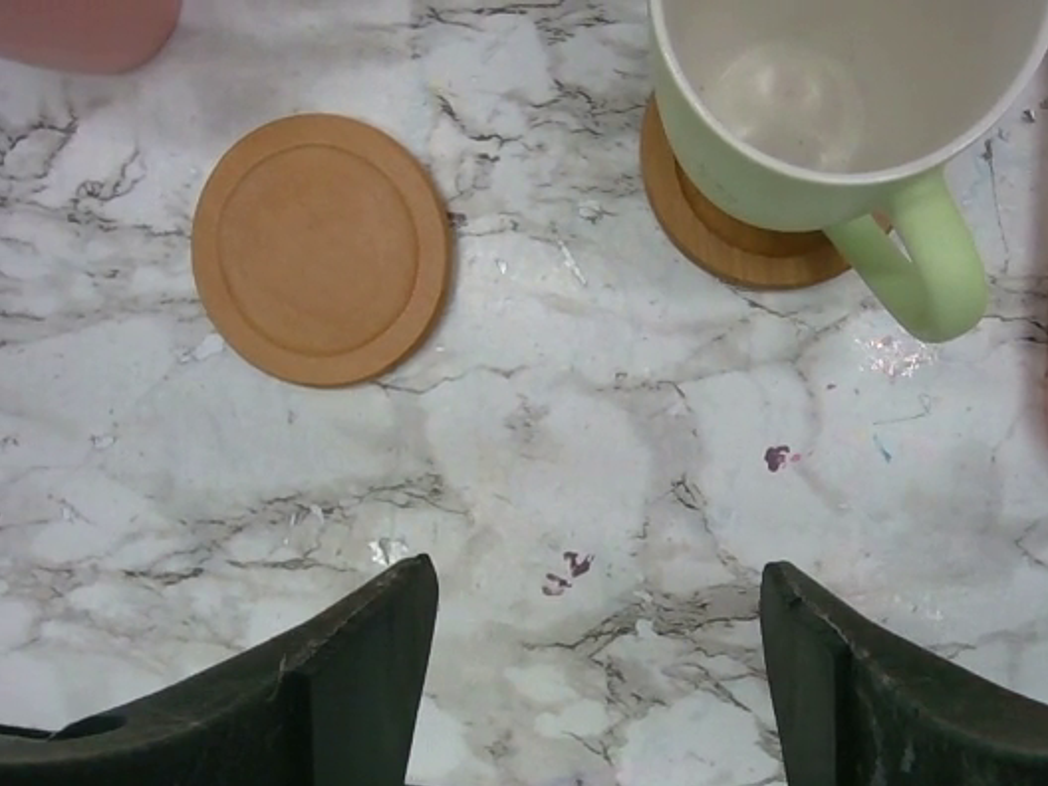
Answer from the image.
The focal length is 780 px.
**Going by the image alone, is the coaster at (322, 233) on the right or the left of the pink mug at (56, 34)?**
Right

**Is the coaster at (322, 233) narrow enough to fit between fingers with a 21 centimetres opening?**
Yes

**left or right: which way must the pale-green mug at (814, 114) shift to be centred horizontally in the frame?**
Left

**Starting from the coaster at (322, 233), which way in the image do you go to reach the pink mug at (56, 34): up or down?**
Up

